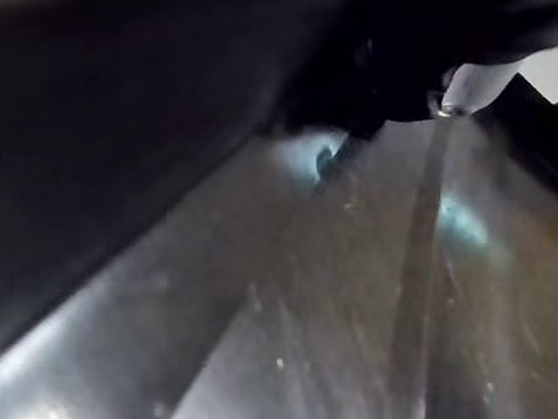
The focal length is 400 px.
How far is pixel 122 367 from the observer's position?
0.09 meters

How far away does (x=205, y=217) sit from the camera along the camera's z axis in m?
0.09

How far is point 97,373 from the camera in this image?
0.09m

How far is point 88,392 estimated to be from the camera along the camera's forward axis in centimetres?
8.6

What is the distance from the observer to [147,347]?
0.317 feet

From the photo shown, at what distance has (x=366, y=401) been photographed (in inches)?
3.64
